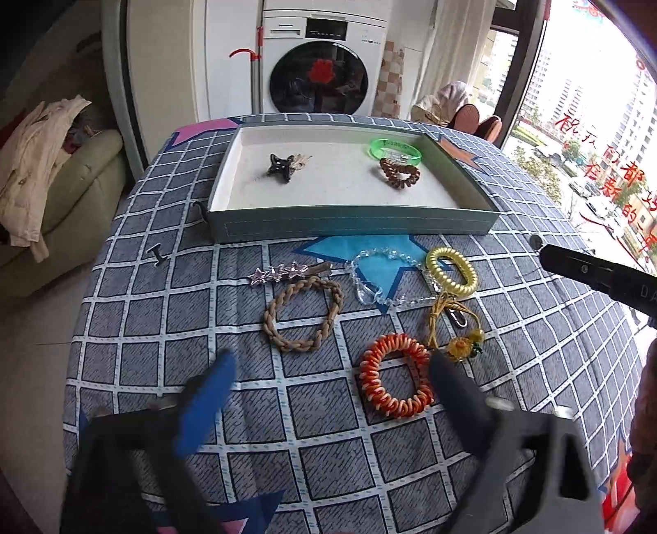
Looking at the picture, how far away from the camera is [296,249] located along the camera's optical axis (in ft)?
0.684

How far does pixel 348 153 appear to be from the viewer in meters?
0.321

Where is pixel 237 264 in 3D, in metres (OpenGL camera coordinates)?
(-0.076, 0.014, -0.195)

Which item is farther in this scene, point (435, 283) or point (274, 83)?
point (274, 83)

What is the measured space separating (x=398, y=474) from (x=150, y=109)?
3.916 feet

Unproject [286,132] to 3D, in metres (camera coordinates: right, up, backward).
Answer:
(-0.064, 0.215, -0.317)

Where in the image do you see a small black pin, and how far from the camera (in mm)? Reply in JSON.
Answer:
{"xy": [157, 255], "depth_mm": 194}

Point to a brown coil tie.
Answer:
(399,173)

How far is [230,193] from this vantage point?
0.247 metres

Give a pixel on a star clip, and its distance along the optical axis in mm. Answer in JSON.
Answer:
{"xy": [279, 272], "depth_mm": 184}

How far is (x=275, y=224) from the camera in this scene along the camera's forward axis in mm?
198

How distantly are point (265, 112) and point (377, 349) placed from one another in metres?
1.307

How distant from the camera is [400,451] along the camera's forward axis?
0.124 m

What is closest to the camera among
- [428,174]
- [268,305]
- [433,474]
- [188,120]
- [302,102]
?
[433,474]

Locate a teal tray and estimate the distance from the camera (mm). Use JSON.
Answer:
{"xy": [353, 224], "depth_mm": 213}

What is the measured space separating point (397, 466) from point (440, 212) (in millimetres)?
208

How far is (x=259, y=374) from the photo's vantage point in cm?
14.5

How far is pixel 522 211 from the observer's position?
1.022 ft

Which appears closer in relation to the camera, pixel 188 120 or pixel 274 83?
pixel 188 120

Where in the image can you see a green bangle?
(395, 150)

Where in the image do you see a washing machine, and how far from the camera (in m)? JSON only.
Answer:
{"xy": [325, 70], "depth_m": 0.909}

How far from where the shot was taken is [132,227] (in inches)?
8.34

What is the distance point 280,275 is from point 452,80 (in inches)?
51.68
